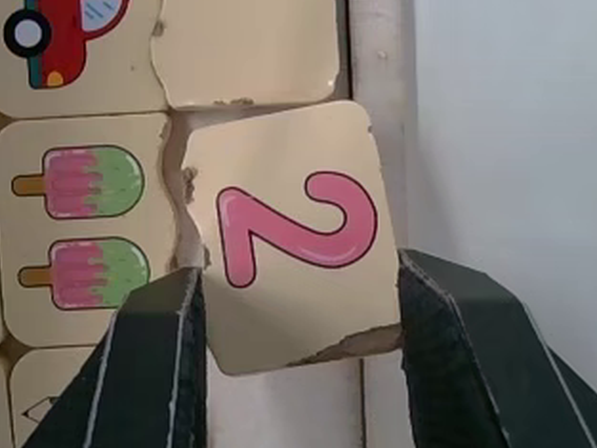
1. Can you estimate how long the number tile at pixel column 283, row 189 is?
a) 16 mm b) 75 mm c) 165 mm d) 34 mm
d
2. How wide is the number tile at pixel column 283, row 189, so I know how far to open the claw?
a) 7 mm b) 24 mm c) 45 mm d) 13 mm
b
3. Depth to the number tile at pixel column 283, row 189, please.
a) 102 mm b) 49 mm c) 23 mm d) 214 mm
a
